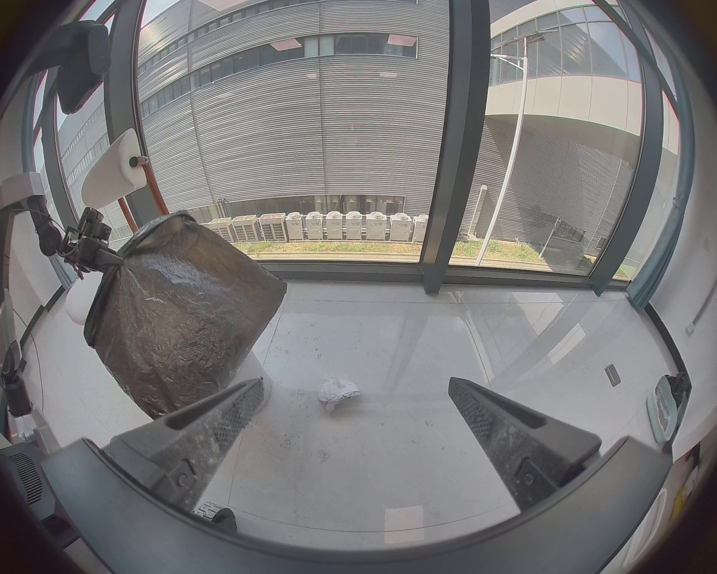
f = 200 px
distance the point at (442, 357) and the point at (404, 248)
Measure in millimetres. 536 millimetres
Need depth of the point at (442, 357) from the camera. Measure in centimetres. 66.6 centimetres
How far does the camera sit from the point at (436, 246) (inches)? 31.0 inches
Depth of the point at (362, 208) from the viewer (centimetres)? 83.2 centimetres
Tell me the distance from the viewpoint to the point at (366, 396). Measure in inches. 22.3 inches
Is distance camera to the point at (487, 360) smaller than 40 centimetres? No
